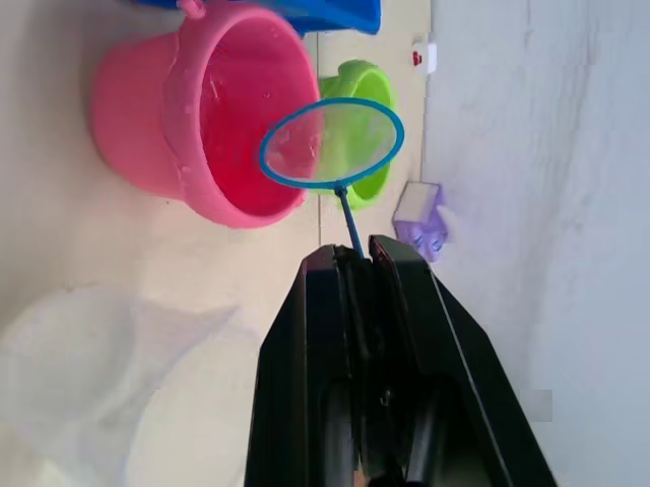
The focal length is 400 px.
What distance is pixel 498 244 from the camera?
2.466 feet

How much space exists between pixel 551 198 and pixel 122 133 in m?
0.694

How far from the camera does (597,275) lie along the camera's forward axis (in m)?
0.689

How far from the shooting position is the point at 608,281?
682 millimetres

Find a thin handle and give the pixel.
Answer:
(349, 223)

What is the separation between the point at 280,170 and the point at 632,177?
0.665m

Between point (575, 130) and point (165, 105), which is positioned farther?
point (575, 130)

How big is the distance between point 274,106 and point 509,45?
0.575 meters

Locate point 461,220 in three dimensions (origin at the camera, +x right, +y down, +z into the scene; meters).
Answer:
(0.266, -0.041, 0.767)

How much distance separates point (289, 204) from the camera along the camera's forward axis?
22.6cm

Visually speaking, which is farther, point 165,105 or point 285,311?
point 165,105

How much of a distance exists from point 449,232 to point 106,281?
0.658m

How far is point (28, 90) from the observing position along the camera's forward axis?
0.196m

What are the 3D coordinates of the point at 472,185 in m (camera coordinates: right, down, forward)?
(0.277, -0.106, 0.737)

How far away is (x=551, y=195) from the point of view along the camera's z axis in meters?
0.682

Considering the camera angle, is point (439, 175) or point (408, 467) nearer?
point (408, 467)

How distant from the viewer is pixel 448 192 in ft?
2.490

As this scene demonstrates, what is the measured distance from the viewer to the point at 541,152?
26.35 inches
